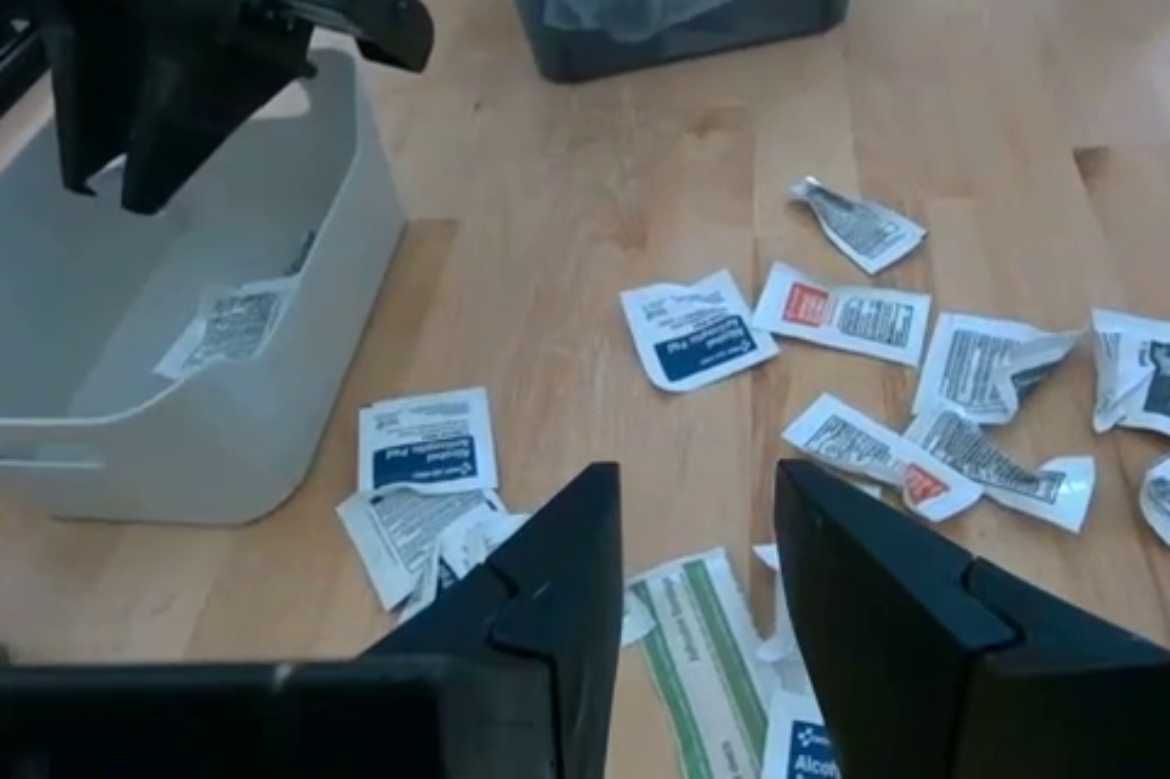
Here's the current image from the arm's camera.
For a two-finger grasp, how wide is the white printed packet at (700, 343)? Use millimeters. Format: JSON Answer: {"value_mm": 45}
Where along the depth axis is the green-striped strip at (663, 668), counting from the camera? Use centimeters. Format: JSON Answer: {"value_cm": 23.4}
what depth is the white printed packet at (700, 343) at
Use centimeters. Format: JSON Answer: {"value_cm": 30.9}
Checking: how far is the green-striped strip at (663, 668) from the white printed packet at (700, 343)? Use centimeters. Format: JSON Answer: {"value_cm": 12.5}
